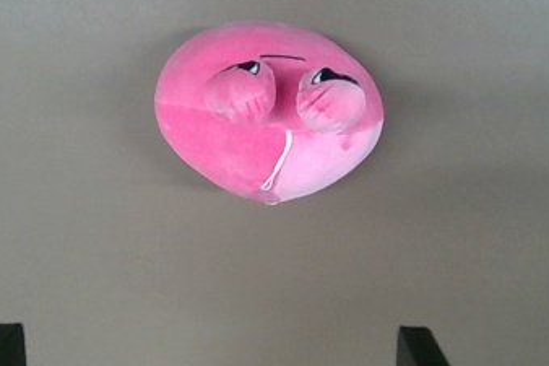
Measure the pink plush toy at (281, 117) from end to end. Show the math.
Actual size ~ 16.9 cm
Edges: (179, 50), (354, 166)
Size in pixels = sqrt((354 - 179)**2 + (166 - 50)**2) = 210 px
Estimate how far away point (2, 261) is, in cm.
63.3
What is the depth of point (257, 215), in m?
0.626
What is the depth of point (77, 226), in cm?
62.7
